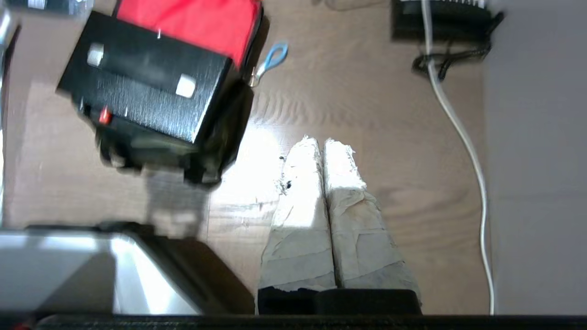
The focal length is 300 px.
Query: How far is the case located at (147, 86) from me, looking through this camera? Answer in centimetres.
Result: roughly 51.0 centimetres
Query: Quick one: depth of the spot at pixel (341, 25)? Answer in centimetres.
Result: roughly 69.0 centimetres
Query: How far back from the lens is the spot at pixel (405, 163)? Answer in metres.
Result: roughly 0.647 metres
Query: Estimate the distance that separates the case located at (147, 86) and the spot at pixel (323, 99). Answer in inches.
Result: roughly 14.0 inches
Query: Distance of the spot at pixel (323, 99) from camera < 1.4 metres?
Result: yes
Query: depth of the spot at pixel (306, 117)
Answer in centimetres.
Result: roughly 66.1 centimetres
